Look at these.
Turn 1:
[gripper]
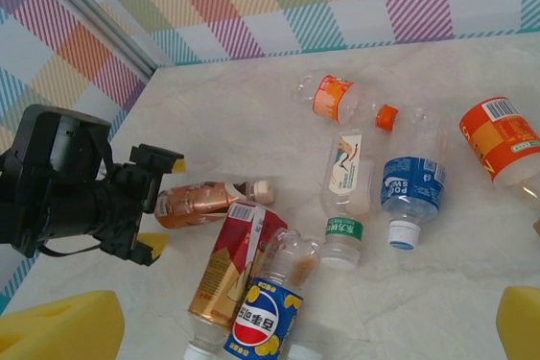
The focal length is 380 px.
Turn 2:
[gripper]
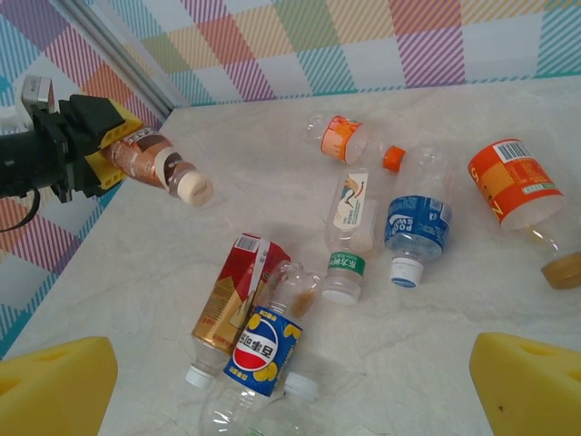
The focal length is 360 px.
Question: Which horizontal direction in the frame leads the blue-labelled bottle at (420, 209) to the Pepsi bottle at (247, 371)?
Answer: left

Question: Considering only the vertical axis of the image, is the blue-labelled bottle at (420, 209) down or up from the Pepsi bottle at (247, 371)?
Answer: up

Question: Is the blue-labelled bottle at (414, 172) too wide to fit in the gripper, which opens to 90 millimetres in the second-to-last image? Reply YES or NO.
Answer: NO

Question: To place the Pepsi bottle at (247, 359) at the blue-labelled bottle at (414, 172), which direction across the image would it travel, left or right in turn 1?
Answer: right

